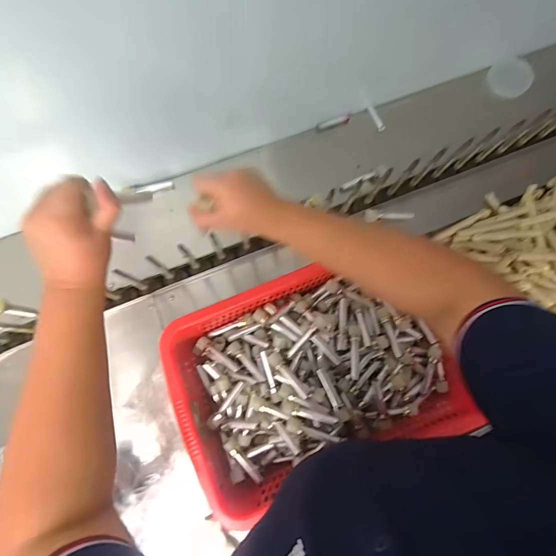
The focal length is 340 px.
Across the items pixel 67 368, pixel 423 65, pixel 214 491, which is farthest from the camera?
pixel 423 65

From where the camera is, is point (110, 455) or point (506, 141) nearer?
point (110, 455)

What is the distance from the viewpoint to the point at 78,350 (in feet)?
1.103

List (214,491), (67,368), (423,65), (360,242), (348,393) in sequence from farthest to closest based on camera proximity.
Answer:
(423,65) → (348,393) → (214,491) → (360,242) → (67,368)

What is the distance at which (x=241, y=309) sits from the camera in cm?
65.0

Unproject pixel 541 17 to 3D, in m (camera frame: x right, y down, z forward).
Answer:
(0.913, -0.903, 1.195)

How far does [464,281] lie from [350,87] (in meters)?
0.567

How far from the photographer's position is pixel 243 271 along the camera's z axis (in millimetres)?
735

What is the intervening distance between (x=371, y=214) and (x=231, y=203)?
0.348 m

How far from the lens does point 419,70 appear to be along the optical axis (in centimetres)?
79.1

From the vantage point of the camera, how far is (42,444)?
12.14 inches

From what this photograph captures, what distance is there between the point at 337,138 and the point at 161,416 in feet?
2.065

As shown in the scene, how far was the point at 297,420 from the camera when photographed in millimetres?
610

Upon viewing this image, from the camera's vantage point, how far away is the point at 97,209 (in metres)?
0.322

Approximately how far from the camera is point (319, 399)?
60.5 cm

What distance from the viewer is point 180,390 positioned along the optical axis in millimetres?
591

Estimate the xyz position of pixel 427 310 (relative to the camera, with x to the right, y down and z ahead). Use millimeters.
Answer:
(164, 36, 379)

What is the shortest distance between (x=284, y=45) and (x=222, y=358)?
0.748 meters

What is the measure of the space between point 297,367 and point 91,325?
383 millimetres

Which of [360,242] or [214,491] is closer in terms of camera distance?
[360,242]

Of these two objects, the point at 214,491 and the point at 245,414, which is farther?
the point at 245,414

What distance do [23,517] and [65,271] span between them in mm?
211

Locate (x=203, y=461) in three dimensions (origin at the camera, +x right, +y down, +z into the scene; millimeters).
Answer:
(-123, 302, 569)
